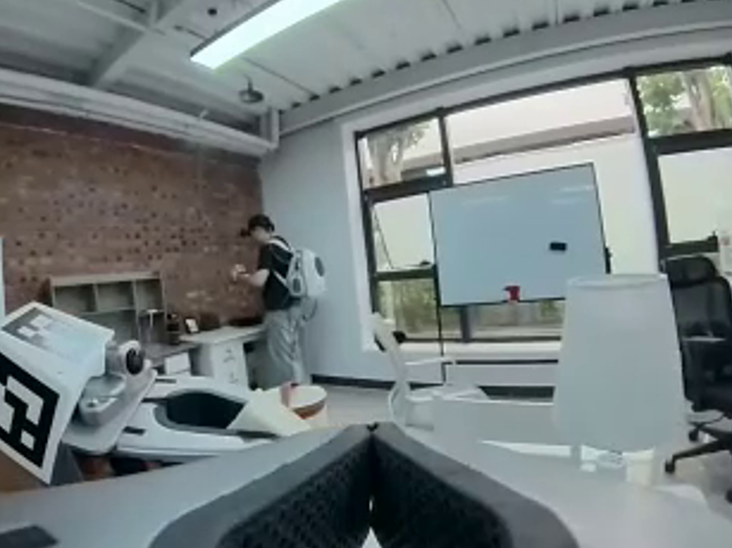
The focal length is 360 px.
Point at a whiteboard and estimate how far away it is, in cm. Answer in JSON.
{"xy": [528, 229], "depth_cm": 238.2}
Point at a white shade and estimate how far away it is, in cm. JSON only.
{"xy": [618, 399], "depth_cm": 32.2}
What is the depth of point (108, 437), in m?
0.152
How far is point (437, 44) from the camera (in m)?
2.673
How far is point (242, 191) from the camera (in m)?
3.685
